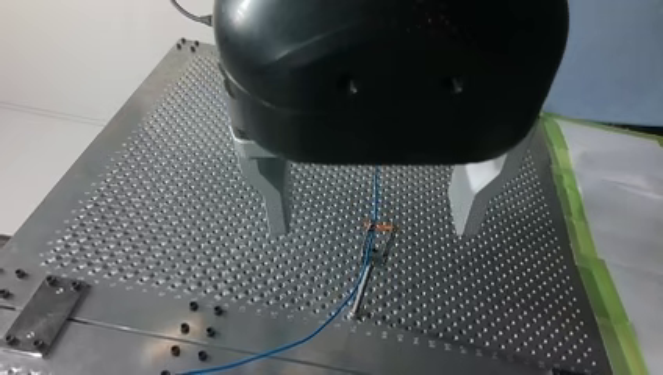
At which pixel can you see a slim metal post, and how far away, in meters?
[368,274], 0.581 meters

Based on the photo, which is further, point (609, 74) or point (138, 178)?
point (609, 74)

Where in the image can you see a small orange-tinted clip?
(380, 227)

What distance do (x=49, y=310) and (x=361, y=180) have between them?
1.575ft

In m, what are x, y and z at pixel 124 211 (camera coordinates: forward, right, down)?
(0.675, -0.301, 0.013)

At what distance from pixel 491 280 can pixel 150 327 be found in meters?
0.46

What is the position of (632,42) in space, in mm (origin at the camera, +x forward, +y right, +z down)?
(1189, 739, -399)

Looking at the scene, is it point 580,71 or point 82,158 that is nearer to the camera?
point 82,158

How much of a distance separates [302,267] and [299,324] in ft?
0.29

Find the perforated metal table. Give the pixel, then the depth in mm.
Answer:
[157, 194], 708 mm

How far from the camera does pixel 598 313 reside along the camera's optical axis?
2.189 feet

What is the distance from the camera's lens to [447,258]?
0.70 meters

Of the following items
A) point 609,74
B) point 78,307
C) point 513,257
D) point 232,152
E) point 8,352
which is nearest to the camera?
point 8,352

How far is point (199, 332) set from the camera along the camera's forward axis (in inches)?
21.88

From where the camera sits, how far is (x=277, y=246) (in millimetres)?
670

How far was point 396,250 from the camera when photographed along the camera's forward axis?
69.7 centimetres

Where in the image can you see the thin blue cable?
(297, 341)

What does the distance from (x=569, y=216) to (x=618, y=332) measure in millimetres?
227

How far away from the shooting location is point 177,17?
5.049 feet

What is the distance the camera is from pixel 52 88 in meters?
1.79

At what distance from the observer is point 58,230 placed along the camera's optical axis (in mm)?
633
